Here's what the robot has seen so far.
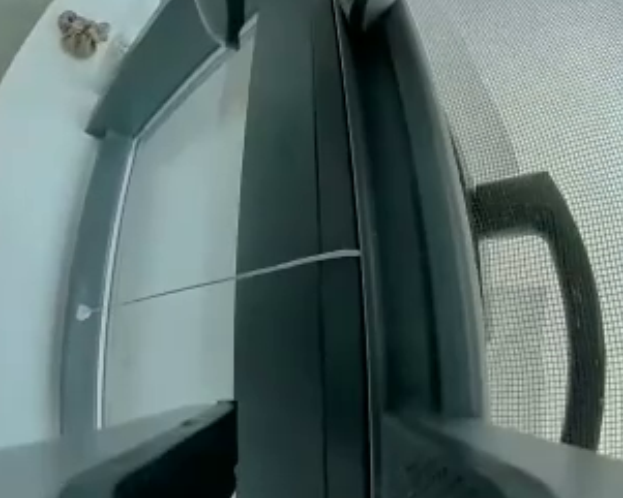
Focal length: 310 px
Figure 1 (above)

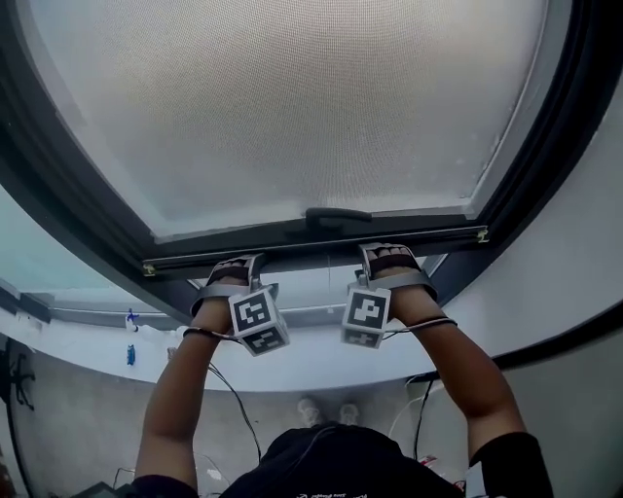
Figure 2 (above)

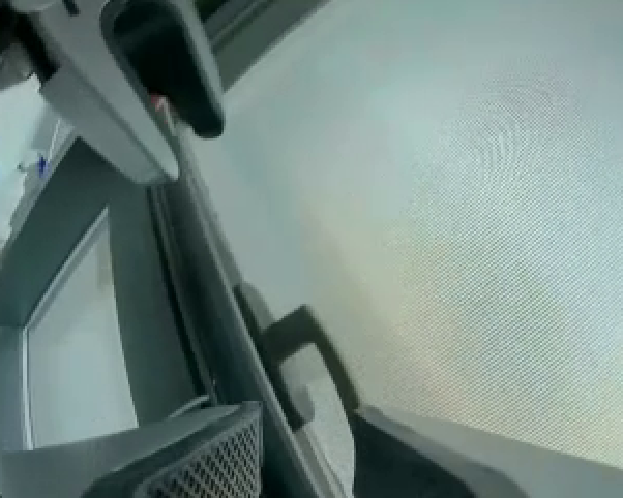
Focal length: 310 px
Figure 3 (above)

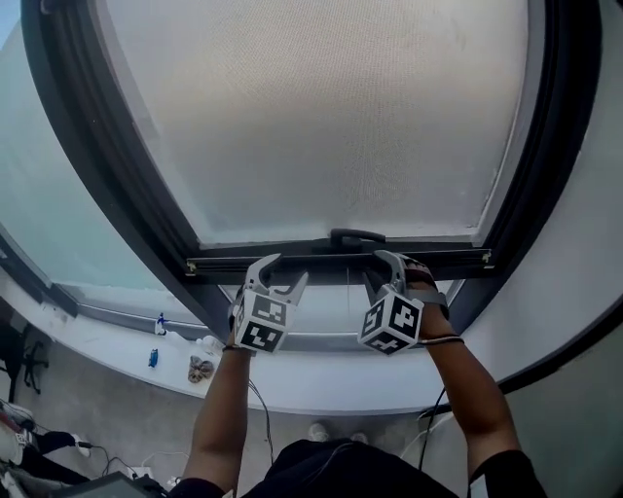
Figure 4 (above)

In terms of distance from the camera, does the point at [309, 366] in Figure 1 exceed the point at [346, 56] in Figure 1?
No
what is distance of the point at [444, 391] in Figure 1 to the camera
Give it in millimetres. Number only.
100
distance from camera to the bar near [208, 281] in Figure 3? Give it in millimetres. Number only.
249
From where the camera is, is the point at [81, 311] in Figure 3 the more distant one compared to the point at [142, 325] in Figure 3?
Yes
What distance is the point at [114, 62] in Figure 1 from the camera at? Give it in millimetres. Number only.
703
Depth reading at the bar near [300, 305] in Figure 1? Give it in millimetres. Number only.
133
